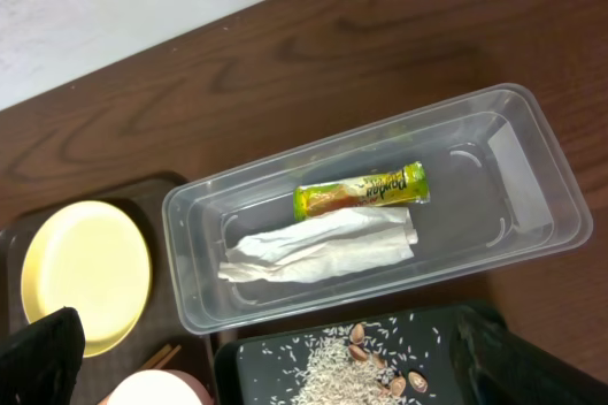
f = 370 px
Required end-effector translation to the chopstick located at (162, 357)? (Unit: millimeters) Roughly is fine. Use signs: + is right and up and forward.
[-114, -259, 239]

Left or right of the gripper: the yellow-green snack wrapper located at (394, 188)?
right

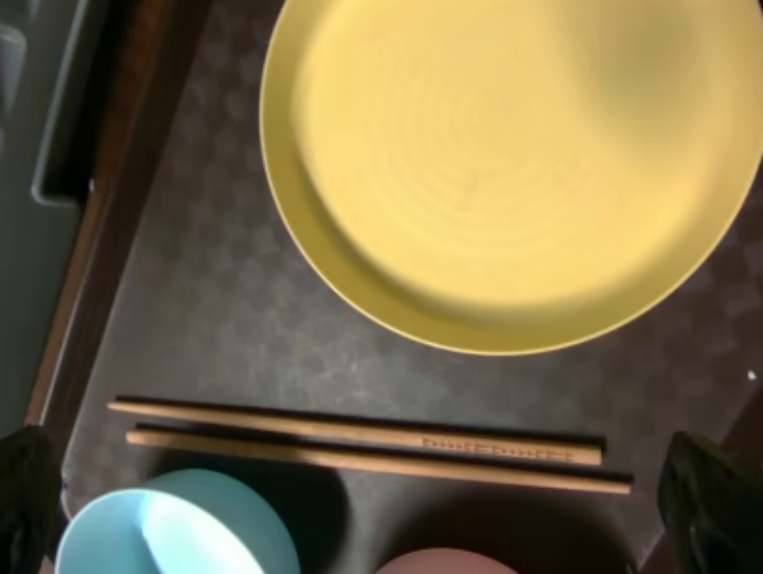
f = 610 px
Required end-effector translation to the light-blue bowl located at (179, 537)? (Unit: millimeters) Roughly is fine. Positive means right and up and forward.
[-91, -194, 157]

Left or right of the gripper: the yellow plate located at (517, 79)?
right

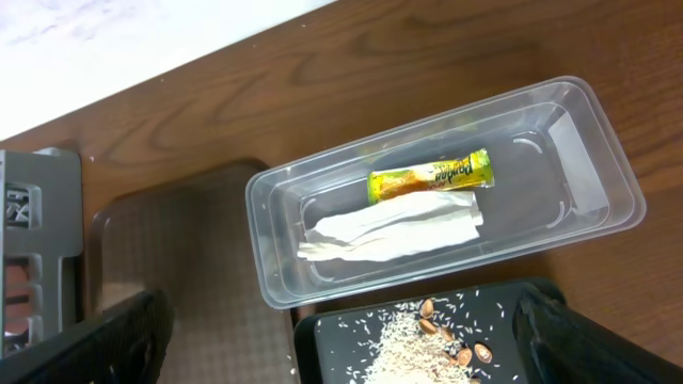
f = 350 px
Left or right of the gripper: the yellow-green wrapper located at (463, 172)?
right

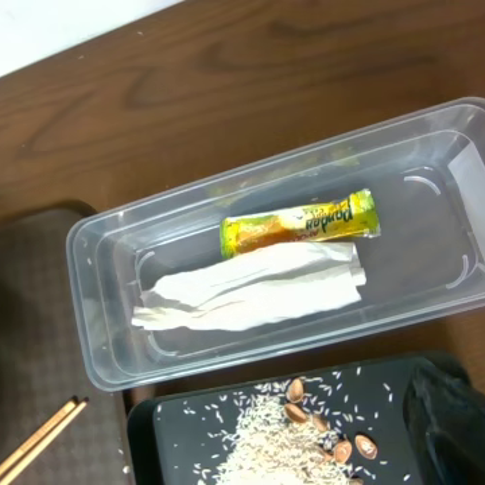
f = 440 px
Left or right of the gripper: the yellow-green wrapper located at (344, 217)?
right

